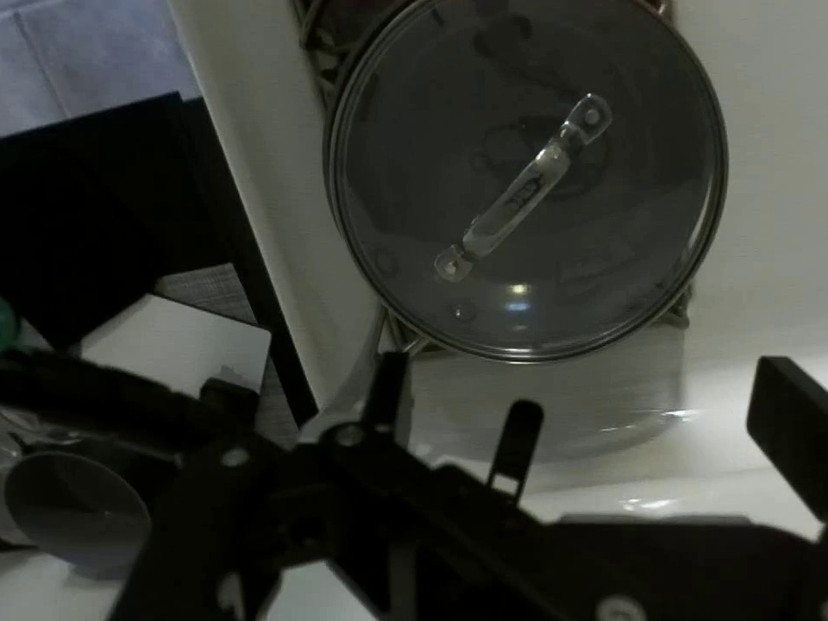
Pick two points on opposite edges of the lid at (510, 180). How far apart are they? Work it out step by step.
Actual span ~ 21.4 cm
Edges: (328, 180), (724, 180)
Span in the image = 724 - 328 = 396 px
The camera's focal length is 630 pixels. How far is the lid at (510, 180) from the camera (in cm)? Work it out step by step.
Depth = focal length * actual span / span in the image = 630 * 21.4 / 396 = 34.0 cm
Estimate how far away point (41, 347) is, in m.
0.69
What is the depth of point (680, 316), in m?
0.47
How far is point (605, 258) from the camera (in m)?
0.37
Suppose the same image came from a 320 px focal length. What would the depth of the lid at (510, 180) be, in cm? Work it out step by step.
Depth = focal length * actual span / span in the image = 320 * 21.4 / 396 = 17.3 cm
